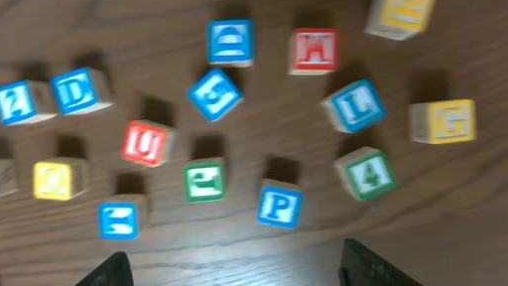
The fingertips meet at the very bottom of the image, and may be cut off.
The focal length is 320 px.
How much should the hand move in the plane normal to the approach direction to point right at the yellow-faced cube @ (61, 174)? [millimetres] 136 millimetres to the left, 52 millimetres down
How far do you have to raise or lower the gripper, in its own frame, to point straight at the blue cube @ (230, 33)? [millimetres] 54 millimetres up
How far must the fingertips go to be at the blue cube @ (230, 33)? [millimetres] around 190 millimetres
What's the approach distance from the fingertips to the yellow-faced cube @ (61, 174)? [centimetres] around 15.9 centimetres
